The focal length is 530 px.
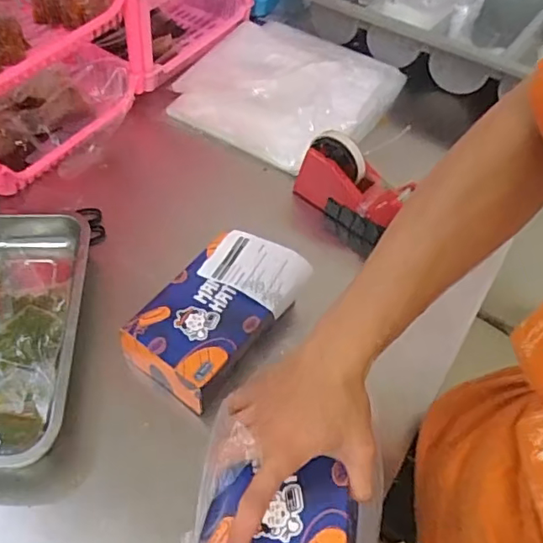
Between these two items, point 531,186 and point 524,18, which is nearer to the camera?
point 531,186

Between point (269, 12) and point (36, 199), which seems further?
point (269, 12)

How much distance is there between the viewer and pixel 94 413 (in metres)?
0.552

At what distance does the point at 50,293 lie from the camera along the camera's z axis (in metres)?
0.624

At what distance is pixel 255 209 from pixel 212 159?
108 millimetres

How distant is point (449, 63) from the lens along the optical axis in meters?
0.879

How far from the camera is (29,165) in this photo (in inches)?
27.94

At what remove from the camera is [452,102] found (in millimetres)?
909

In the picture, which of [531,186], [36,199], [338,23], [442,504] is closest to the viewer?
[531,186]

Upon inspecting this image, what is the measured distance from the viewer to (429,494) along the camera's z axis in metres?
0.489

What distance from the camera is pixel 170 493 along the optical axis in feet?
1.741

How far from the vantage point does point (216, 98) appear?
0.818m

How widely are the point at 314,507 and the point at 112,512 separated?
0.206 meters

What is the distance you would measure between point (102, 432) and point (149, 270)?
22.2cm

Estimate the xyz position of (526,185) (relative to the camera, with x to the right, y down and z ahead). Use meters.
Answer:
(0.181, -0.064, 0.404)

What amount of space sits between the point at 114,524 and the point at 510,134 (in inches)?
18.34

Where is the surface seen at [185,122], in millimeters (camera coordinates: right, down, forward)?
(-137, -235, 813)

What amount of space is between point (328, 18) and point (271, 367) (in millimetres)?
691

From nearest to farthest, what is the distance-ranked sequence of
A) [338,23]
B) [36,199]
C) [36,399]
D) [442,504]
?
1. [442,504]
2. [36,399]
3. [36,199]
4. [338,23]

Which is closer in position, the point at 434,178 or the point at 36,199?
the point at 434,178

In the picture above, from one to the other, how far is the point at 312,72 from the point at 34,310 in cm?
56.5

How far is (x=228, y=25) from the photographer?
958 mm

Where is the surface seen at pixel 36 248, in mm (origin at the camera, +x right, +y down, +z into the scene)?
(-302, -30, 654)
